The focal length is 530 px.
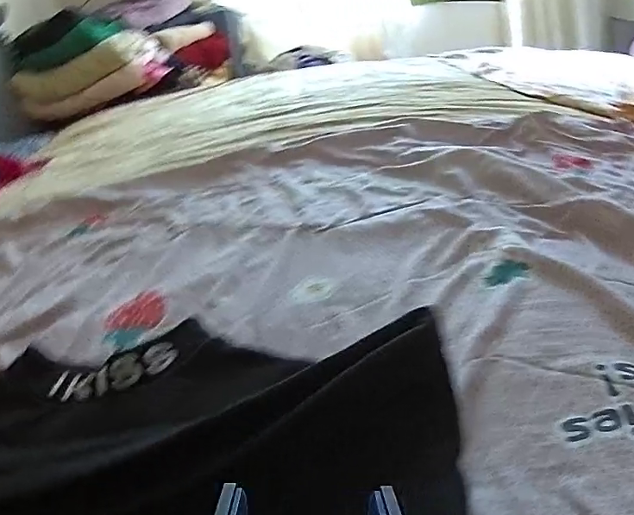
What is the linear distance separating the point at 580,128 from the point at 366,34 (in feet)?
7.322

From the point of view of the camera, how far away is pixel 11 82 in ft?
5.414

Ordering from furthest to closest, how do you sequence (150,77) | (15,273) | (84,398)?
(150,77)
(15,273)
(84,398)

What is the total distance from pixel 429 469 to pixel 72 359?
0.961 feet

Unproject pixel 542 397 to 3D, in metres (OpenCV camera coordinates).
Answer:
(0.123, 0.071, 0.260)

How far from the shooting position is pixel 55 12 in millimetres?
2418

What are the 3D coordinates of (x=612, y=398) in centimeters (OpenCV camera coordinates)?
(16.2, 6.9, 24.8)

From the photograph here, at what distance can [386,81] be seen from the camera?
122.8 cm

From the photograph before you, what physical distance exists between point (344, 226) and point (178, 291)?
0.158 meters

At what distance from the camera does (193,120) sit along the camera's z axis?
1164 mm

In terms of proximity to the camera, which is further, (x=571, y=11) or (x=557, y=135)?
(x=571, y=11)

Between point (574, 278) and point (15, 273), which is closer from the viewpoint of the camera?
point (574, 278)

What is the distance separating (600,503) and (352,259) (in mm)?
278

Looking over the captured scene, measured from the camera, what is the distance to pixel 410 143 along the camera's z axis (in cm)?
63.5

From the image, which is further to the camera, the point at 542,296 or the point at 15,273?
the point at 15,273

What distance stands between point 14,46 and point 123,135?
100.6 centimetres

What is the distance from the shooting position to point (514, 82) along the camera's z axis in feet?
3.497

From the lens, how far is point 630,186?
0.490 m

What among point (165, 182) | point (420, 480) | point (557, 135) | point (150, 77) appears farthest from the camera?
point (150, 77)

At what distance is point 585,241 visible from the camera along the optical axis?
15.69 inches

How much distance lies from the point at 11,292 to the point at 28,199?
1.460 feet

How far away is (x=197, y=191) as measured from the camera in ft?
2.084

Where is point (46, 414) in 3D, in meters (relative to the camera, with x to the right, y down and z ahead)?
(-0.179, 0.096, 0.305)
